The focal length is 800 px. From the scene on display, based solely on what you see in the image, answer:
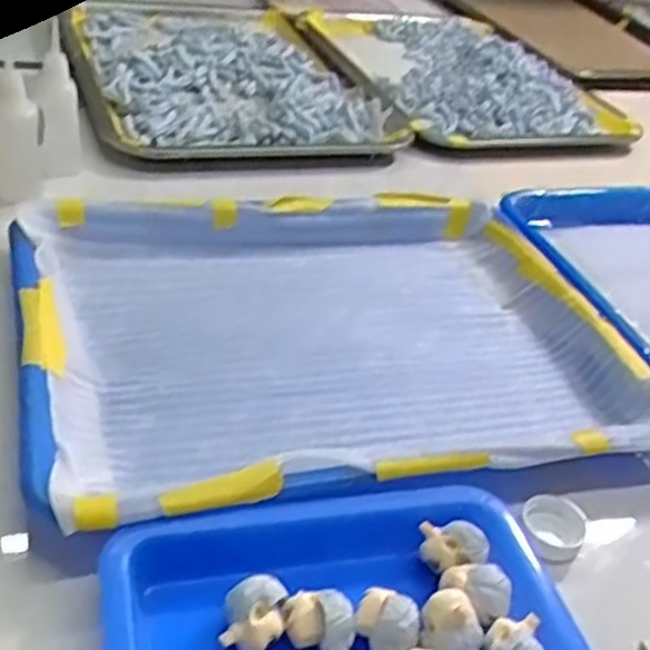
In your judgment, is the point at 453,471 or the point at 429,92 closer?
the point at 453,471

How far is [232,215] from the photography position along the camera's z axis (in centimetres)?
51.7

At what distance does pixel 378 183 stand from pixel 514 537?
372 millimetres

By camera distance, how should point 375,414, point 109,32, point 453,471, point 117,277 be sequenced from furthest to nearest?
point 109,32
point 117,277
point 375,414
point 453,471

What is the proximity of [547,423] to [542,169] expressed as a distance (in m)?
0.39

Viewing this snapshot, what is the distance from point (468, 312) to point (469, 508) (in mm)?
192

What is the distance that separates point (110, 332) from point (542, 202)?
345 millimetres

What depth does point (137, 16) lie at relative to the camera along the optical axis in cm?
83.0

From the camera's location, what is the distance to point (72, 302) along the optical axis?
17.71 inches

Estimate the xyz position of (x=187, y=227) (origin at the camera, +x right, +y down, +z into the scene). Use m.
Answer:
(-0.088, -0.062, 0.513)

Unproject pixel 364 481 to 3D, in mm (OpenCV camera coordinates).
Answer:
(17, 68, 346)

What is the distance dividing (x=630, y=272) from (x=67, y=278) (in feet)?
1.36

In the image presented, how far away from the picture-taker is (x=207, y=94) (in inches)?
28.46

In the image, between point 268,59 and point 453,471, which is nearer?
point 453,471

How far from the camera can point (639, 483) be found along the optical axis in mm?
409

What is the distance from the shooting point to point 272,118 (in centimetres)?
65.4

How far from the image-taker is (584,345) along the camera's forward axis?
1.562 feet

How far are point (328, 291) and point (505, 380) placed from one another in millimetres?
122

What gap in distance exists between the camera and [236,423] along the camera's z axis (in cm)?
39.9

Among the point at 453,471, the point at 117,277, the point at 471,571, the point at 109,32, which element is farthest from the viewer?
the point at 109,32

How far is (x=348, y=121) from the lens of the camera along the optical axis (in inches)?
27.13

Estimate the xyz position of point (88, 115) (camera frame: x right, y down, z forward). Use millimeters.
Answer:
(-188, -166, 635)

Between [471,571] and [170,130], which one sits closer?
[471,571]
